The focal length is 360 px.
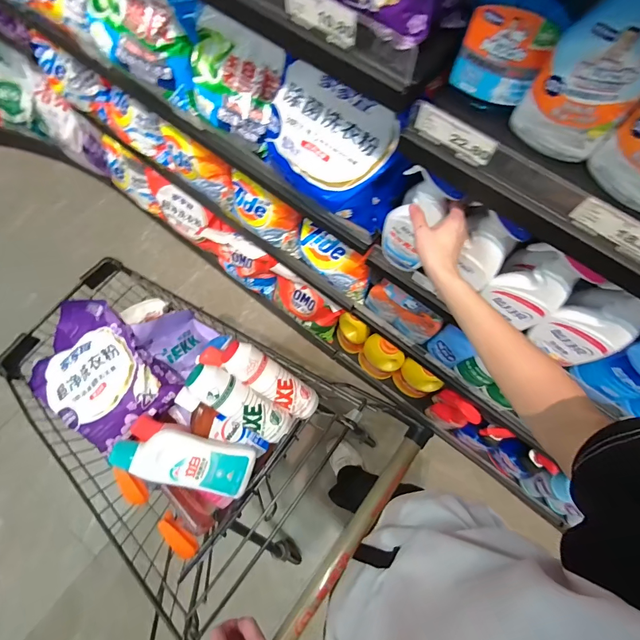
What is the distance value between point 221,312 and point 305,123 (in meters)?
1.154

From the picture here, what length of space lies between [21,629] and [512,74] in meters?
1.889

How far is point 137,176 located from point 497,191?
1324mm

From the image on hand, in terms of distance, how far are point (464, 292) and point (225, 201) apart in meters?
0.809

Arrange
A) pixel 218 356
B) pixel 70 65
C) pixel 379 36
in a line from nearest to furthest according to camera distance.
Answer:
1. pixel 379 36
2. pixel 218 356
3. pixel 70 65

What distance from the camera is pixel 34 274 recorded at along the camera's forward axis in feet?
5.568

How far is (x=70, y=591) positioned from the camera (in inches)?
46.98

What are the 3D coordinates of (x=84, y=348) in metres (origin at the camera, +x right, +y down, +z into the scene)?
(-0.475, 0.057, 0.727)

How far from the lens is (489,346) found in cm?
42.1

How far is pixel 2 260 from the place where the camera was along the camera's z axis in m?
1.735

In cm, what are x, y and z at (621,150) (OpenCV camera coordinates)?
(30.6, -17.2, 36.6)

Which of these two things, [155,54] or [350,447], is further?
[350,447]

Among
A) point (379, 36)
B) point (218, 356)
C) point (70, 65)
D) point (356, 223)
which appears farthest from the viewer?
point (70, 65)

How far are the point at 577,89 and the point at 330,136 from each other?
0.314 metres

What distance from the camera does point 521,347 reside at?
40.2 centimetres

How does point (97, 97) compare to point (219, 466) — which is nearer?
point (219, 466)

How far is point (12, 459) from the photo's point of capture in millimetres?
1344

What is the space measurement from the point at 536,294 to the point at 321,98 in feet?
1.386

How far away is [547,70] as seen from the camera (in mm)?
357

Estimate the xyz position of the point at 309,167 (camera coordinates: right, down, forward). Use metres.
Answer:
(-0.016, -0.246, 0.582)

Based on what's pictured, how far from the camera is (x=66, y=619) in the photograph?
1171mm

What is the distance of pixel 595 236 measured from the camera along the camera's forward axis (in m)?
0.379

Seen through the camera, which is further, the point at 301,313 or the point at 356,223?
the point at 301,313
